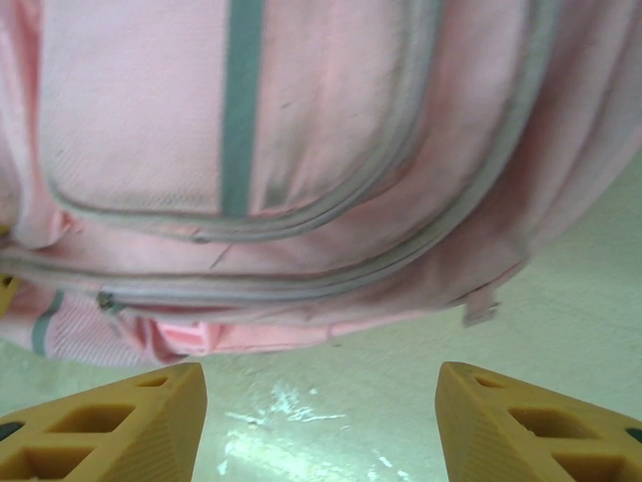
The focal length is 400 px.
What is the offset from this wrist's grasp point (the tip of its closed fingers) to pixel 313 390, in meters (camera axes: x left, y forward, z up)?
(0.003, 0.118, -0.048)

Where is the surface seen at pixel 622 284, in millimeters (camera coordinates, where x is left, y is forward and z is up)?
(-129, 166, -20)

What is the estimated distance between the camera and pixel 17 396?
0.299 meters

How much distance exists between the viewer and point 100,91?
137 millimetres

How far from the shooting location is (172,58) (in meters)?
0.127

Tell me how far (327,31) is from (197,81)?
43mm

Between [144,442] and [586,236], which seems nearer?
[144,442]

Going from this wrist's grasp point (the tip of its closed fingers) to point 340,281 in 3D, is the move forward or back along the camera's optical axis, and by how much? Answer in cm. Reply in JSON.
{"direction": "forward", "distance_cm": 4.4}

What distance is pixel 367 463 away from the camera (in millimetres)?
198

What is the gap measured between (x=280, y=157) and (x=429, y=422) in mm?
148

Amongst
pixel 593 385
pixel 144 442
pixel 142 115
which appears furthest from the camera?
pixel 593 385

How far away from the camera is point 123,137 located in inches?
5.25

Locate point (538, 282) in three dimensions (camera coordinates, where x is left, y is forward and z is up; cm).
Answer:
(-10.0, 17.8, -2.0)

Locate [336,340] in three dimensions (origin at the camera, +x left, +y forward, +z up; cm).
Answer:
(-1.0, 21.0, -5.4)

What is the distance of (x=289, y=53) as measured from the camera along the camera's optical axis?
0.372ft

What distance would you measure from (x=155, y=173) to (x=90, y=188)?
0.029 metres

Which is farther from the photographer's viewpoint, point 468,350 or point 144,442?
point 468,350

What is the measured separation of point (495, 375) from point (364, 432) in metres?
0.136

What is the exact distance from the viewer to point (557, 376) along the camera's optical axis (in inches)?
6.77

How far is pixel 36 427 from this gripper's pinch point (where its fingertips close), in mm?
56

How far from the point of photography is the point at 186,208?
4.94 inches

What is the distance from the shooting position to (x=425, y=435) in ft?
0.621

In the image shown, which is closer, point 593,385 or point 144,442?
point 144,442

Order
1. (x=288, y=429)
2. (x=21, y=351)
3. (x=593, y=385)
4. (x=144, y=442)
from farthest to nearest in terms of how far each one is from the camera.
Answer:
(x=21, y=351) → (x=288, y=429) → (x=593, y=385) → (x=144, y=442)

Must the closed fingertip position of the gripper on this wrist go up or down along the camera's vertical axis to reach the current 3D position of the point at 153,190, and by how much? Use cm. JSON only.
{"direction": "up", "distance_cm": 5.0}

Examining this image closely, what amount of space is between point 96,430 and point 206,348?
0.120 metres

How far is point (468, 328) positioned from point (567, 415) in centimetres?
12.0
